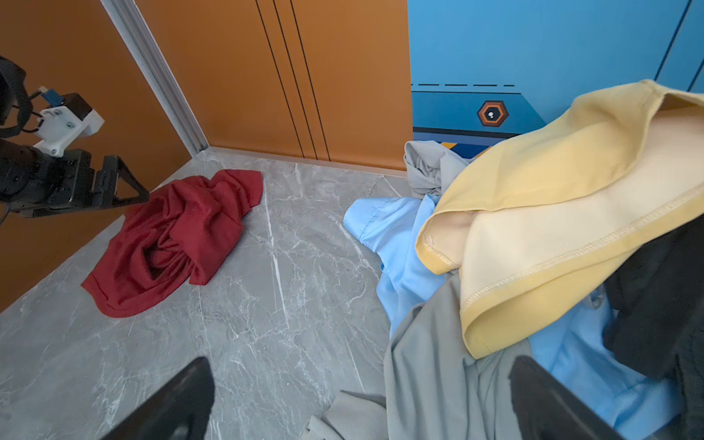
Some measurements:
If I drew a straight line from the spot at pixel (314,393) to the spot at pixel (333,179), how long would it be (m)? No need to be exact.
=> Looks like 0.37 m.
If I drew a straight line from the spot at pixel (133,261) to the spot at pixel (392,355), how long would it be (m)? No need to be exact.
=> Looks like 0.42 m.
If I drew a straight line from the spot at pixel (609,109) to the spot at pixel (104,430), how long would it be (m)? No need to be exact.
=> Looks like 0.61 m.
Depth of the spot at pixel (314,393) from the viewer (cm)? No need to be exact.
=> 35 cm or so.
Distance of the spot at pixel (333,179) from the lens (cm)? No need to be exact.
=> Looks like 62 cm.
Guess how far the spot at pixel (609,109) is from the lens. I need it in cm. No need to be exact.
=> Looks like 26 cm.
